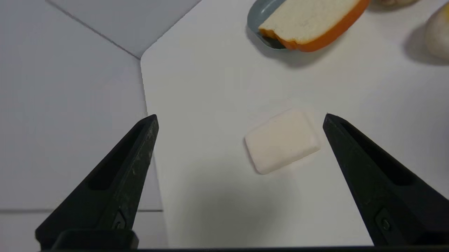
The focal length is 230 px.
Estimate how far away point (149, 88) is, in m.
0.524
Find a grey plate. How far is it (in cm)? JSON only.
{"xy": [261, 14], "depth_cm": 38.1}
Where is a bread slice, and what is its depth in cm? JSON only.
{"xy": [307, 23], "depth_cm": 28.3}
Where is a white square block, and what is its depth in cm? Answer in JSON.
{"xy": [282, 141], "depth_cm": 28.1}
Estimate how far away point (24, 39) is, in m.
0.353
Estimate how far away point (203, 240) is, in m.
0.329
